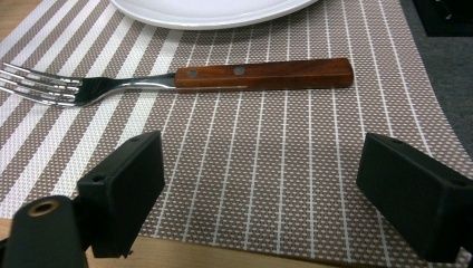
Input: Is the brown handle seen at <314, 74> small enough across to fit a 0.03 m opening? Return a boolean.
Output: true
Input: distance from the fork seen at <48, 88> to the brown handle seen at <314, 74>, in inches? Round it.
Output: ~6 in
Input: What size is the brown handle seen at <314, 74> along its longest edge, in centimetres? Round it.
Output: Roughly 10 cm.
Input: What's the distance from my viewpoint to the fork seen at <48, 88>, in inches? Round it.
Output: It's about 6 in away.
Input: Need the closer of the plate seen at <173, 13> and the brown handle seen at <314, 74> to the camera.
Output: The nearer one is the brown handle.
